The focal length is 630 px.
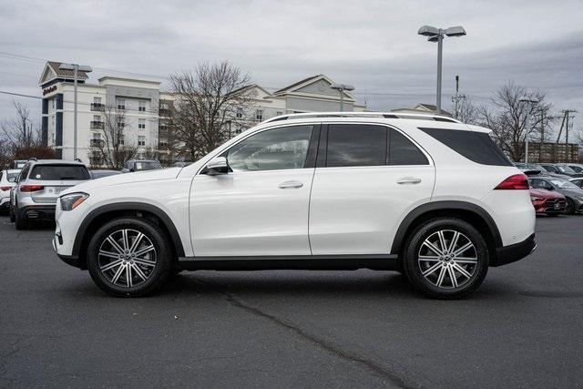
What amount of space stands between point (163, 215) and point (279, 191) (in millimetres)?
1174

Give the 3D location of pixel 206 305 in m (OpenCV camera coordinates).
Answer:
(-0.83, 1.09, 6.15)

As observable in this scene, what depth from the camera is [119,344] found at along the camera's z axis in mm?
4809

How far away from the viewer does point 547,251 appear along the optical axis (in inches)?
416

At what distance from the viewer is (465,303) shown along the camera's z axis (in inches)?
246

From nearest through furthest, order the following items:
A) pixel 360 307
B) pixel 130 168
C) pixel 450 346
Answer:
pixel 450 346 < pixel 360 307 < pixel 130 168

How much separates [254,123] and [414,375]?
5615 centimetres

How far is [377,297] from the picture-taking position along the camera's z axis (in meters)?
6.56

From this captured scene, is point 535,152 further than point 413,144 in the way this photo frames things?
Yes

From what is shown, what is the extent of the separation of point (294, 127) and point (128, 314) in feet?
8.16

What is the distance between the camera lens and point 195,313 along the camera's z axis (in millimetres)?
5801

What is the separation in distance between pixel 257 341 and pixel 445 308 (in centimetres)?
208

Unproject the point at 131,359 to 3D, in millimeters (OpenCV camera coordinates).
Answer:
(-1130, 1165, 4453)

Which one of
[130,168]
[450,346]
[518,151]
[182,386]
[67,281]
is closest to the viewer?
[182,386]

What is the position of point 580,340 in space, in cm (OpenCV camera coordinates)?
(228, 115, 496)

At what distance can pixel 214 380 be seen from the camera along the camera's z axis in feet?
13.2

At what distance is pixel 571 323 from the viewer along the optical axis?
5.47m

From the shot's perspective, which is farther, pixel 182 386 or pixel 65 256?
pixel 65 256

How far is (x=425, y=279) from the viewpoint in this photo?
627 cm

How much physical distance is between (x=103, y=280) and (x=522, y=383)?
4105 mm

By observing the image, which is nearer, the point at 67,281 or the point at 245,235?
the point at 245,235

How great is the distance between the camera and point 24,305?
20.1ft

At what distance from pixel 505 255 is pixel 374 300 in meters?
1.37
